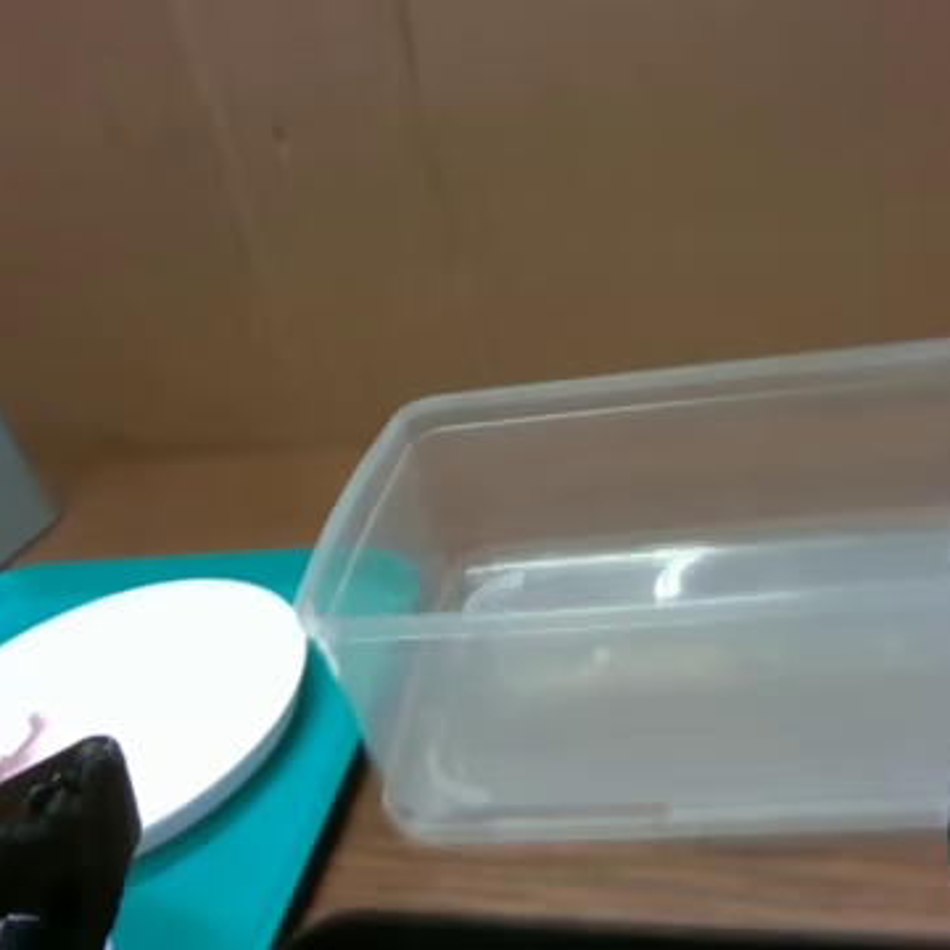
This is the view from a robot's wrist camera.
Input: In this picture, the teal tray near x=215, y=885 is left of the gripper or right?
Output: left
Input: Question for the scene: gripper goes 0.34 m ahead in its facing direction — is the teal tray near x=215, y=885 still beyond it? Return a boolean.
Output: false
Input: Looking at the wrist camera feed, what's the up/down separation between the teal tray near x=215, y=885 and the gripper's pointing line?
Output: down by 0.195 m
